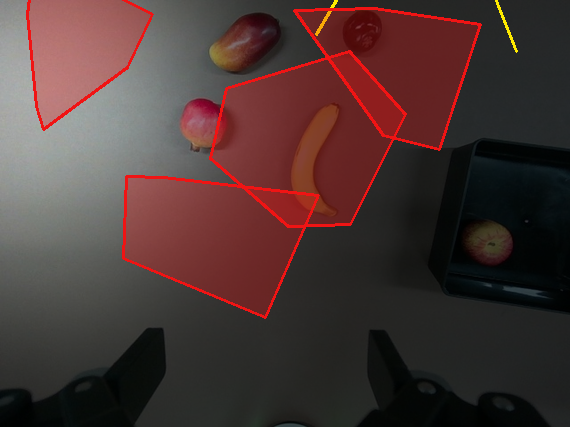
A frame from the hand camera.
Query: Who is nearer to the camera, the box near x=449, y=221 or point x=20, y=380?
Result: the box near x=449, y=221
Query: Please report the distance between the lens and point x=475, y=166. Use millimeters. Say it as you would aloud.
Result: five hundred ninety-one millimetres
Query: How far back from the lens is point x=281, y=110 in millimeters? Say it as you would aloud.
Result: six hundred five millimetres
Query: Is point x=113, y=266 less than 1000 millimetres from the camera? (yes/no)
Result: yes
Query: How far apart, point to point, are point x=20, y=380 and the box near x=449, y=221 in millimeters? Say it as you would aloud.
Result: nine hundred sixteen millimetres
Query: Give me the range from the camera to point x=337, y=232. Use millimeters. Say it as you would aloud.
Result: six hundred thirty-two millimetres
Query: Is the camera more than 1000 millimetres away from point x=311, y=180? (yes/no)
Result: no
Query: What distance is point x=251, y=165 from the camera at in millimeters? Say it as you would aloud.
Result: six hundred twenty-five millimetres
